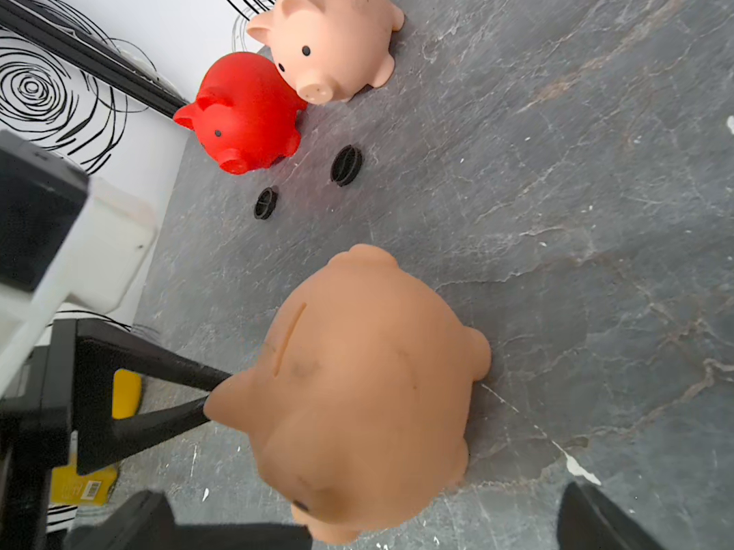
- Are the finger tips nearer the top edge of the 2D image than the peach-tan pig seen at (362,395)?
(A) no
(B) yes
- A
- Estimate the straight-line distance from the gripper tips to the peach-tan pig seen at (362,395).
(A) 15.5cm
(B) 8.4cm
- B
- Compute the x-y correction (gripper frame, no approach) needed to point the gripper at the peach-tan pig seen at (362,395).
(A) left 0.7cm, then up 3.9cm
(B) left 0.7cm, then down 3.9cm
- B
